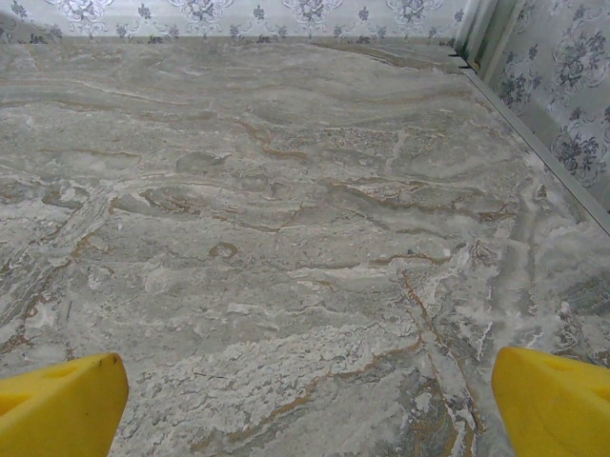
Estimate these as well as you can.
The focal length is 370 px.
**Camera-to-spot at column 105, row 233 range? Answer in millimetres. Use a full sentence.**
The estimated depth of the spot at column 105, row 233 from the camera is 203 mm.

**Quick one: depth of the spot at column 308, row 325? Answer in millimetres. Use a full sentence.**
The spot at column 308, row 325 appears at a camera distance of 175 mm.

**depth of the spot at column 91, row 440
Answer in millimetres. Use a full sentence.**
In camera coordinates, the spot at column 91, row 440 has a depth of 81 mm.

**Give an estimate of the distance between the spot at column 412, row 106 and the spot at column 308, row 325. Answer in millimetres. Use a full sentence.**
The spot at column 412, row 106 and the spot at column 308, row 325 are 222 mm apart.

**Is the distance from the camera to the spot at column 199, row 277 smaller than the distance from the camera to the spot at column 116, row 364? (yes/no)**
No

**Kindly provide the distance between the spot at column 116, row 364 and the spot at column 105, row 233. Answer in millimetres. Use a full sentence.**
The distance of the spot at column 116, row 364 from the spot at column 105, row 233 is about 132 mm.

**What's the distance from my viewpoint to the spot at column 412, row 106? Answer in millimetres. Use a full sentence.**
The camera depth at the spot at column 412, row 106 is 314 mm.

**Tell me the distance from the camera to the spot at column 502, row 397. Answer in millimetres. Use a full sentence.**
Seen from the camera, the spot at column 502, row 397 lies at a depth of 92 mm.

